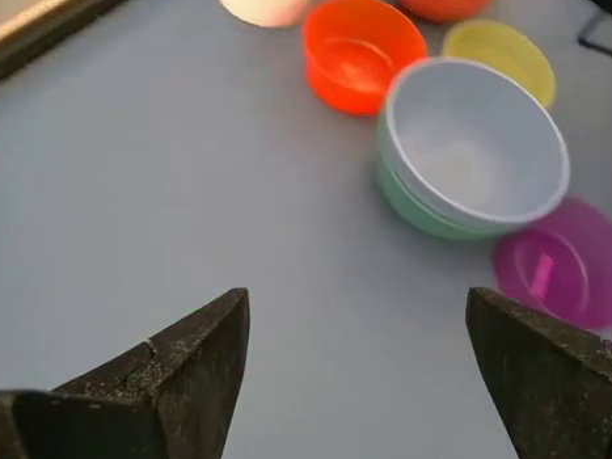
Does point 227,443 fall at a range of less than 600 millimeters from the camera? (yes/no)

Yes

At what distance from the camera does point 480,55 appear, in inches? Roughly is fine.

Roughly 18 inches from the viewpoint.

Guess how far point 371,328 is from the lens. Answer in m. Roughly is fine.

The camera is 0.34 meters from point 371,328.

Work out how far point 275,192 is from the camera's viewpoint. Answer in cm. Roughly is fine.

Depth: 37 centimeters.

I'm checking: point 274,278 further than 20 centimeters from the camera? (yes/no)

Yes

